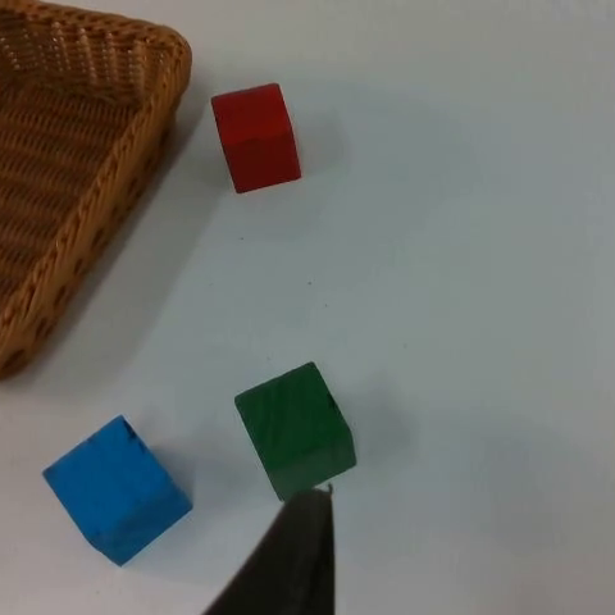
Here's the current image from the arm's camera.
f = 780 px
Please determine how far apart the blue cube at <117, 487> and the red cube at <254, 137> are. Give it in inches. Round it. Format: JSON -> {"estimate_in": 10}
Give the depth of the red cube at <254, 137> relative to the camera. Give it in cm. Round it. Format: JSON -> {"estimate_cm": 52}
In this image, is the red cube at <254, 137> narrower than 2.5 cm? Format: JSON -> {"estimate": false}
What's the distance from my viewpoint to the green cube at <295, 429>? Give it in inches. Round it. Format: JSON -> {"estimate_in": 16}
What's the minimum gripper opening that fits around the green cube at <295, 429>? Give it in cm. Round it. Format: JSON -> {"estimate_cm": 5}
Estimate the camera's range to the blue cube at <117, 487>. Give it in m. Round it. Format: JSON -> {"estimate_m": 0.40}
